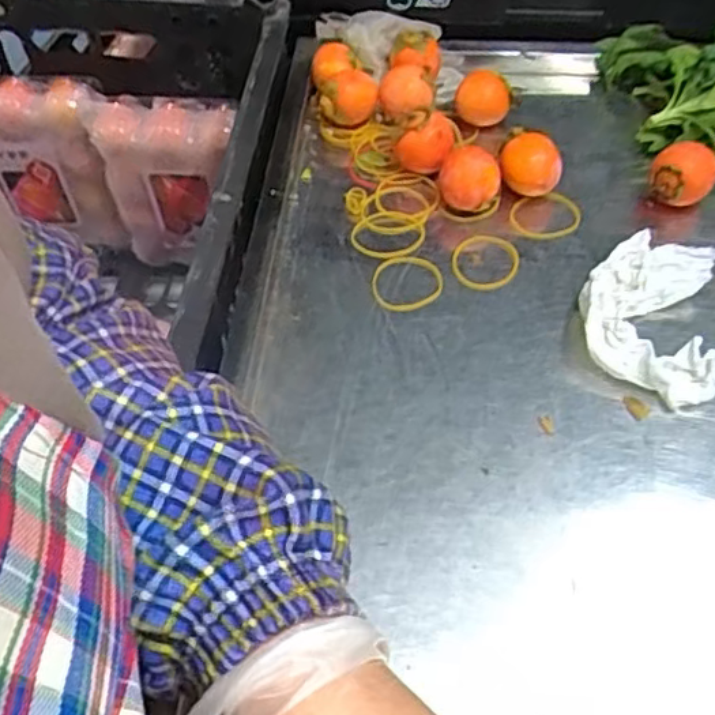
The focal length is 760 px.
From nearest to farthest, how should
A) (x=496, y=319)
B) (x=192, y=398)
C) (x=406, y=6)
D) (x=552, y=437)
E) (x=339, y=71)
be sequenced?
(x=192, y=398) → (x=552, y=437) → (x=496, y=319) → (x=339, y=71) → (x=406, y=6)

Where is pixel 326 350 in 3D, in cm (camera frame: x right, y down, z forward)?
(-1.9, -0.4, 47.1)

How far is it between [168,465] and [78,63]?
1.762 ft

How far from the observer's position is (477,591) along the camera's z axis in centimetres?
38.1

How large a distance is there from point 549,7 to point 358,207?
281 mm

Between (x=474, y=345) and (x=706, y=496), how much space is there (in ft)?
0.509

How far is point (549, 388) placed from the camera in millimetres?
458

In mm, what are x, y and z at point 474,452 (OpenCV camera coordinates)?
(66, 54, 431)

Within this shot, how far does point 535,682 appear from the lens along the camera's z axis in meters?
0.354

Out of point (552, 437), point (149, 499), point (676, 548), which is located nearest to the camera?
point (149, 499)

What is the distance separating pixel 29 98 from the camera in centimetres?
64.2

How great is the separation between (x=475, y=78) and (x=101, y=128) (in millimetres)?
307

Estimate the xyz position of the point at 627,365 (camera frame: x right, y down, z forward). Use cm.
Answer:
(16.1, 0.5, 45.5)

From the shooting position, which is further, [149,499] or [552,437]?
[552,437]

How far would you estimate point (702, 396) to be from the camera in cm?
44.6

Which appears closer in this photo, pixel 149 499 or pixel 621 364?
pixel 149 499

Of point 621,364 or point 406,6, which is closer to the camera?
point 621,364

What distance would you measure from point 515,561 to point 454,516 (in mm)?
39

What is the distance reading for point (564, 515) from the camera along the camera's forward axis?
40.8 cm

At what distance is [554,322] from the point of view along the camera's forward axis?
0.485 metres

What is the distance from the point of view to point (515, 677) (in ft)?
1.165

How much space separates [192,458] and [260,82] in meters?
0.404

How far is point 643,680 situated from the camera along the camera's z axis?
13.83 inches
